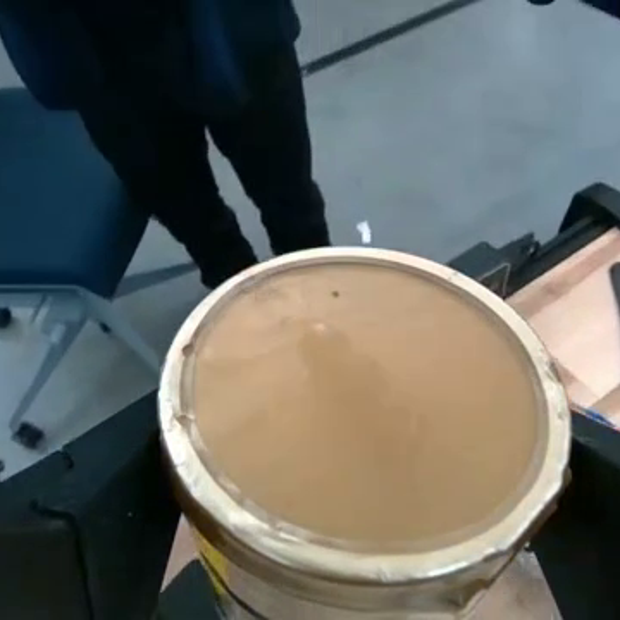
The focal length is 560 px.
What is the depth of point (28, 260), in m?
0.904
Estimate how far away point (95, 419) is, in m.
1.349
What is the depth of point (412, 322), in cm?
9.1
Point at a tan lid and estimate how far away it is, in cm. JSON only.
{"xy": [359, 405], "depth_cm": 8.1}
